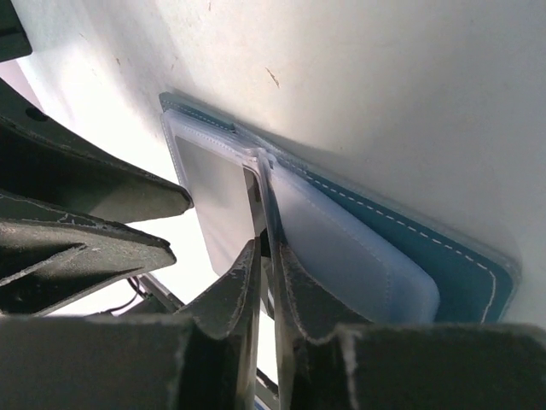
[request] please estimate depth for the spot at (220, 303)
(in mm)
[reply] That's 83 millimeters.
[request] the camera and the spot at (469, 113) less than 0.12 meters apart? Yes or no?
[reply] yes
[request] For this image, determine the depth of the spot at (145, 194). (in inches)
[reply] I'd estimate 7.0 inches.
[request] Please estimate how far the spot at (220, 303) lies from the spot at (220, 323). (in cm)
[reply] Looks like 1.3 centimeters.
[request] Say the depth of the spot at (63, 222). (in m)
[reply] It's about 0.142 meters away.
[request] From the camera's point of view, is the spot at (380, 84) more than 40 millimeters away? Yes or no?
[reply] yes
